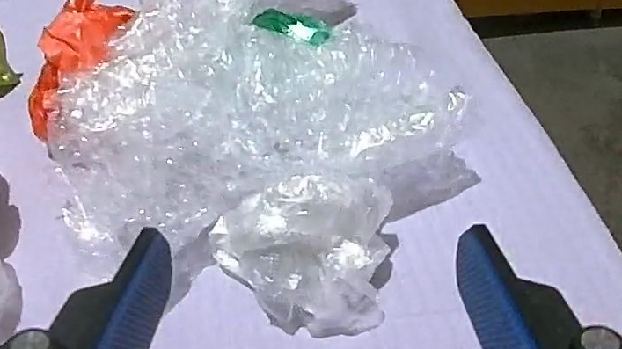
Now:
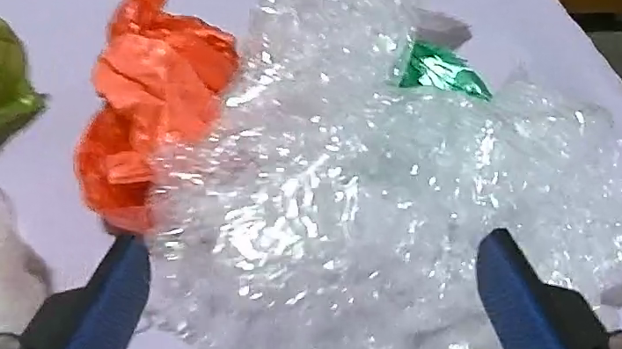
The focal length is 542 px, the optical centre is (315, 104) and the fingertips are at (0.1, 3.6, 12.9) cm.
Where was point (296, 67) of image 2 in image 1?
[159, 22]
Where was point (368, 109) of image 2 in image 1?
[209, 51]
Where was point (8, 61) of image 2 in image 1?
out of view
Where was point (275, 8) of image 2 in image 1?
out of view
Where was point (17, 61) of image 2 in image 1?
out of view
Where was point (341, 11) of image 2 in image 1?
out of view
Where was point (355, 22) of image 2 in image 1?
out of view
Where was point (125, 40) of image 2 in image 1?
[61, 17]
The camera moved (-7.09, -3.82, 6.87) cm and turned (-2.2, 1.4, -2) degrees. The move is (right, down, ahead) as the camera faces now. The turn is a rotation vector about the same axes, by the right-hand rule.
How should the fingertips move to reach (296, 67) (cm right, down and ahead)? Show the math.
Match in image 1: (159, 22)
Lens distortion: small
With the camera's turn undone = (159, 22) rotated by (2.2, -1.4, 2) degrees = (147, -6)
Disparity in x = 147 − 296 = -149 px
Pixels from centre = 147 − 315 = -168 px
Depth = (focal length × move right − pixels from centre × move ahead) / disparity = (542 × (-7.09) − (-168) × 6.87) / (-149) = (-3842.78 − (-1154.16)) / (-149) = -2688.62 / (-149) = 18.0 cm
Right of the camera = (x − centre x) × depth / focal length = (296 − 315) × 18.0 / 542 = -0.6 cm
Down from the camera = (y − centre y) × depth / focal length = (67 − 104) × 18.0 / 542 = -1.2 cm
Offset = (right, down, depth) − fingertips = (-0.6, -1.2, 18.0) − (0.1, 3.6, 12.9) = (-0.7, -4.8, 5.1) cm
Between the fingers? no
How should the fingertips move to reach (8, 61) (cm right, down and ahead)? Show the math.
Match in image 1: out of view, so can't triangulate
Estimated depth ≈ 24.1 cm
Right of the camera ≈ -15.5 cm
Down from the camera ≈ -2.2 cm
Offset = (right, down, depth) − fingertips = (-15.5, -2.2, 24.1) − (0.1, 3.6, 12.9) = (-15.6, -5.8, 11.2) cm
Between the fingers? no
